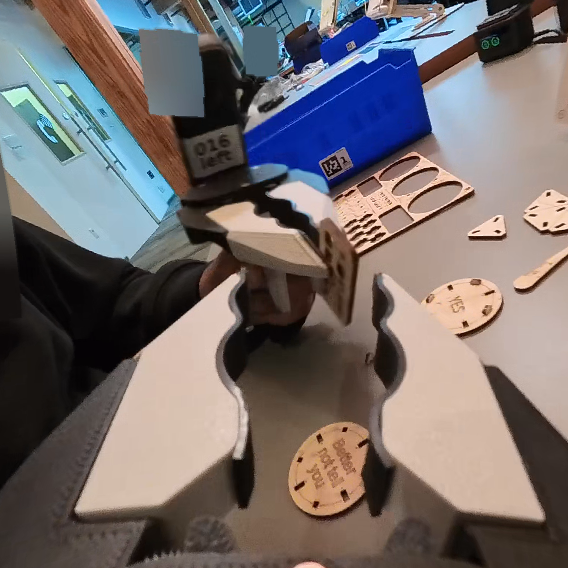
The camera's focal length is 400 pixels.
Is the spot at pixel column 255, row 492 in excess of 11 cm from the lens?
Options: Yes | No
Yes
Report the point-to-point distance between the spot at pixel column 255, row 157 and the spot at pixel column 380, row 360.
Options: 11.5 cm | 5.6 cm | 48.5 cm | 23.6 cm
48.5 cm
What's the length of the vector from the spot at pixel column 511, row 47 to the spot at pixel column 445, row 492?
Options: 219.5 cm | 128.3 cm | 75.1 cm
75.1 cm
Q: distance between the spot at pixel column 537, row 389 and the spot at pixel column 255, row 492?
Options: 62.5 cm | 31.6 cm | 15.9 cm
15.9 cm
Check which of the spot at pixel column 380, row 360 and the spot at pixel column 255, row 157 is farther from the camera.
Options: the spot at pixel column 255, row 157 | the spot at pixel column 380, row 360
the spot at pixel column 255, row 157
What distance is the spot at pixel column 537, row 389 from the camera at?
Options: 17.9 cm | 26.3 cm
17.9 cm
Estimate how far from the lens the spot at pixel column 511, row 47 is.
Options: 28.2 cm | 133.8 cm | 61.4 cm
61.4 cm
